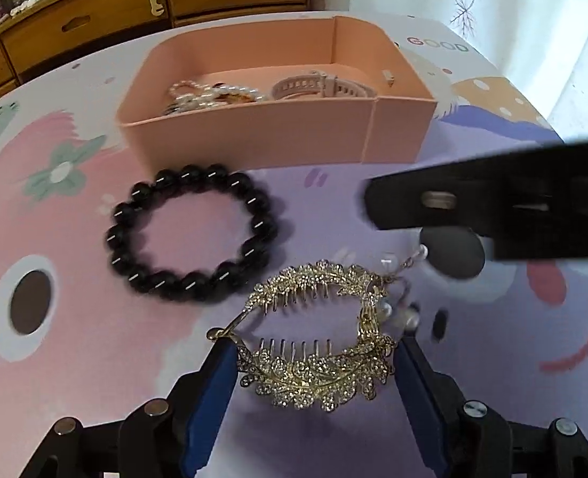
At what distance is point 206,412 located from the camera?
0.08m

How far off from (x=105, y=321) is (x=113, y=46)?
372mm

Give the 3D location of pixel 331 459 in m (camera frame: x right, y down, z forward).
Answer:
(0.014, 0.089, 0.111)

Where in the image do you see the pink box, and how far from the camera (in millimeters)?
(281, 135), 172 millimeters

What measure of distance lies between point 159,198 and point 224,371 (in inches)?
4.73

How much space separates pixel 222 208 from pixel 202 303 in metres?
0.06

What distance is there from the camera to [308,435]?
0.383ft

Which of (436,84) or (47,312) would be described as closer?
(47,312)

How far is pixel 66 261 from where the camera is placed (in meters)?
0.16

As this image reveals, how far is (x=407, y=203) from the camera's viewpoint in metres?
0.10

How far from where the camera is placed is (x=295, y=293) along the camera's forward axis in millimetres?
147

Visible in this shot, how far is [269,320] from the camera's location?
14.3cm

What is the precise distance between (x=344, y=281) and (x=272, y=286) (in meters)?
0.03

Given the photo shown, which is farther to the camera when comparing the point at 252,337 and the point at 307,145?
the point at 307,145

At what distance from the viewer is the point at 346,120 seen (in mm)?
166

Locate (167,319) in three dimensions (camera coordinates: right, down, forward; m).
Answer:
(-0.060, 0.037, 0.144)

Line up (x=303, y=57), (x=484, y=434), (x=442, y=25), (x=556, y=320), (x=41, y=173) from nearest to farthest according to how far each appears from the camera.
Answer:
(x=484, y=434), (x=556, y=320), (x=41, y=173), (x=303, y=57), (x=442, y=25)

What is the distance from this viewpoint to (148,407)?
0.07 metres
